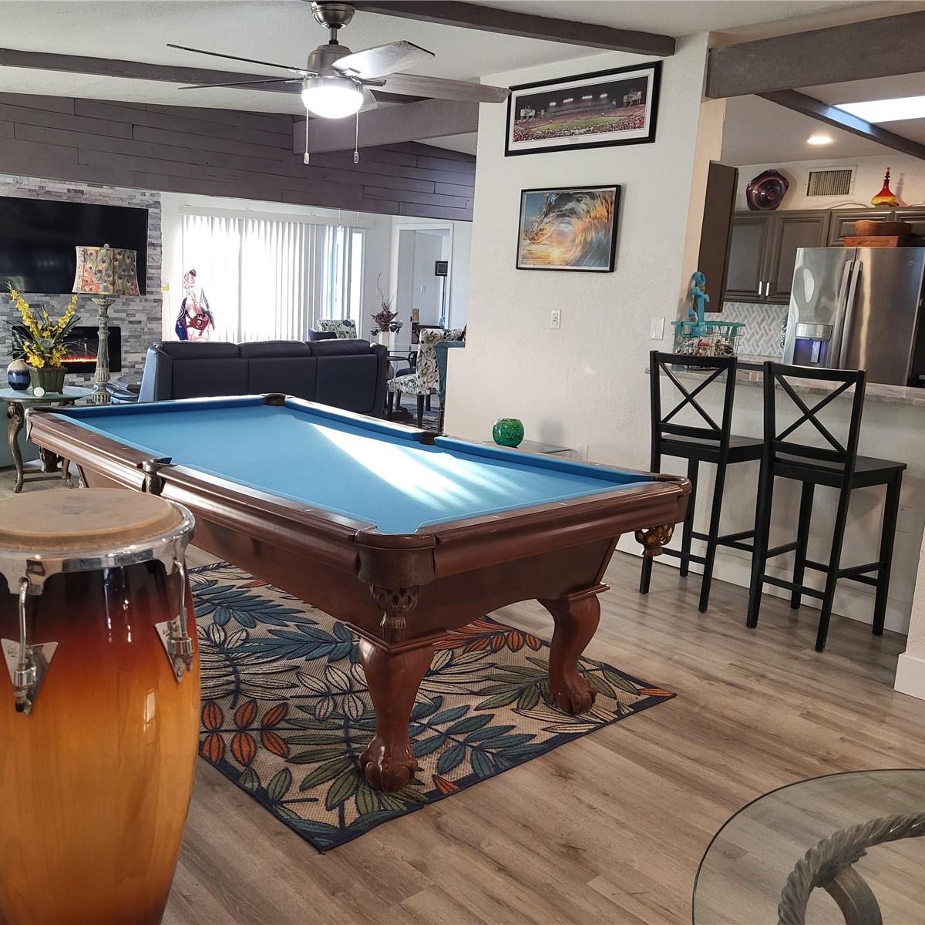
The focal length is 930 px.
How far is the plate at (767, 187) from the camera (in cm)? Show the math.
Edges: (745, 189), (788, 189)
Physical span: about 36.6 cm
Apparent span = 788 - 745 = 43 px
Distance from the camera = focal length * physical span / apparent span = 930 * 36.6 / 43 = 791.6 cm
